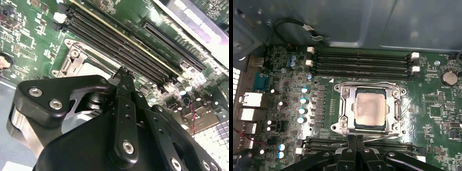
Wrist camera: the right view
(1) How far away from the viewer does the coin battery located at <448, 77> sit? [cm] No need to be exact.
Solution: About 20 cm
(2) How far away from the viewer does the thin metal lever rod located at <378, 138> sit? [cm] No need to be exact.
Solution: About 19 cm
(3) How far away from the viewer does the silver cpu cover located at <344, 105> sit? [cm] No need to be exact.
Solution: About 19 cm
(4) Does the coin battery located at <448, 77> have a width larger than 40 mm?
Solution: No
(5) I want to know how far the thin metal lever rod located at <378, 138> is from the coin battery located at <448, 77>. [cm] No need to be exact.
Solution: About 13 cm
